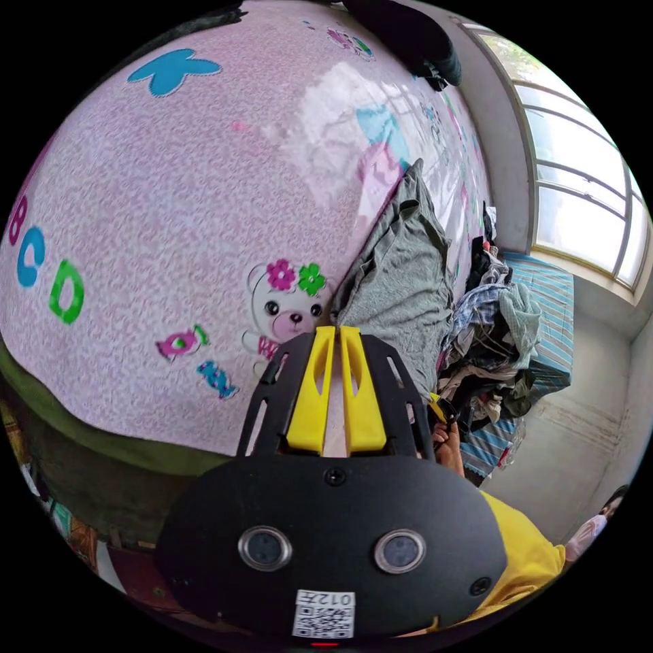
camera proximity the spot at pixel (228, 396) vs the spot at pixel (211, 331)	The spot at pixel (211, 331)
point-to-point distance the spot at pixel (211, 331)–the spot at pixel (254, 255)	9.4 cm
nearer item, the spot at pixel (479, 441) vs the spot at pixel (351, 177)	The spot at pixel (351, 177)
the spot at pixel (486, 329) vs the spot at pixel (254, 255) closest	The spot at pixel (254, 255)
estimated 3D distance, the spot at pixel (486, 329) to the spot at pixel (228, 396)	121.5 cm
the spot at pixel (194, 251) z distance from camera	14.5 cm
